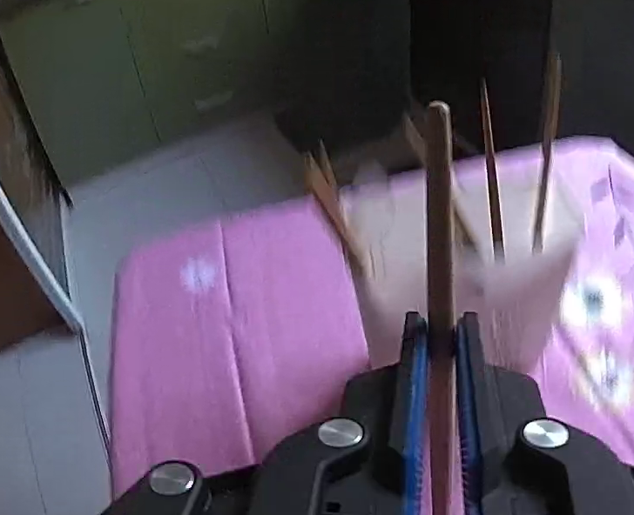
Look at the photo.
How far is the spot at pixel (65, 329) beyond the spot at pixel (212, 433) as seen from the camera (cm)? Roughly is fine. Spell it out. One hundred five centimetres.
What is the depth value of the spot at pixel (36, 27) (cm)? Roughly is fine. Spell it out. One hundred thirty-eight centimetres.
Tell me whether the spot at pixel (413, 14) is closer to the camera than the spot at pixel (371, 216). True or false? False.
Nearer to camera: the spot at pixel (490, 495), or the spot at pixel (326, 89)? The spot at pixel (490, 495).
